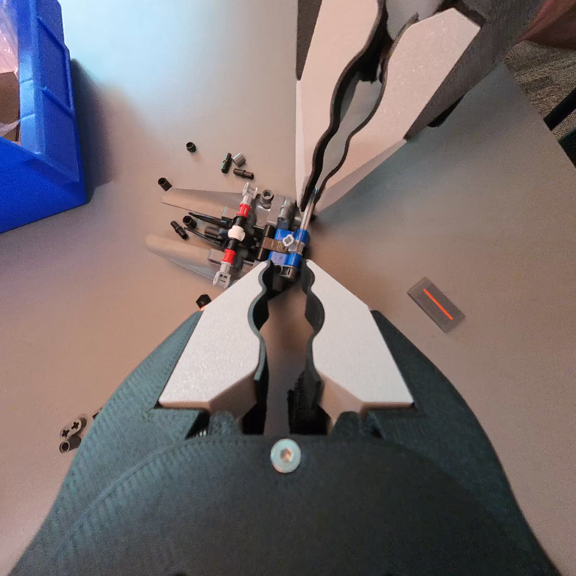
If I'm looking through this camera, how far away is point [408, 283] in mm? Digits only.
159

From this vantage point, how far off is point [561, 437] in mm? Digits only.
130

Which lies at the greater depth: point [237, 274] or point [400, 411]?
point [237, 274]

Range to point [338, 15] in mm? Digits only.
101

